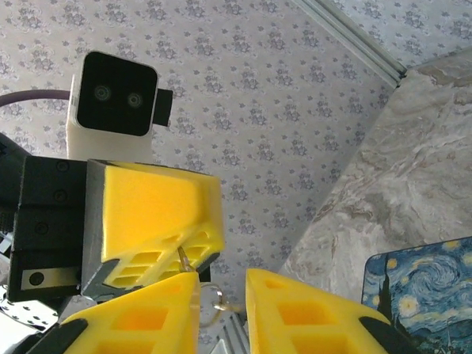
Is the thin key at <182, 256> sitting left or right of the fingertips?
left
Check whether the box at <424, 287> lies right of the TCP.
yes
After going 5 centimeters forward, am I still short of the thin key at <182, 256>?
no
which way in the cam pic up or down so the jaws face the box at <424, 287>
down
